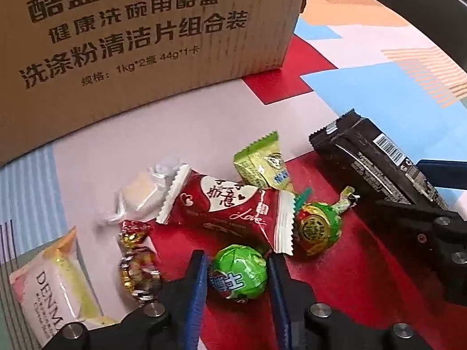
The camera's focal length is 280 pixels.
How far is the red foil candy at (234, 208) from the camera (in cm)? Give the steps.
Real size ~ 6.0 cm
Edges: (168, 192), (292, 223)
Size in pixels = sqrt((292 - 168)**2 + (223 - 192)**2) = 128 px
Distance = focal length * real size / size in pixels = 280 * 6.0 / 128 = 13.1 cm
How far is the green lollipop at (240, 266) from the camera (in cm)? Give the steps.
Real size ~ 2.3 cm
Edges: (231, 299), (247, 246)
Size in pixels = sqrt((247 - 231)**2 + (299 - 246)**2) = 55 px
Distance = focal length * real size / size in pixels = 280 * 2.3 / 55 = 11.7 cm
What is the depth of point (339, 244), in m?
0.140
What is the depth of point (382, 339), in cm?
6.7
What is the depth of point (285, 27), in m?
0.168
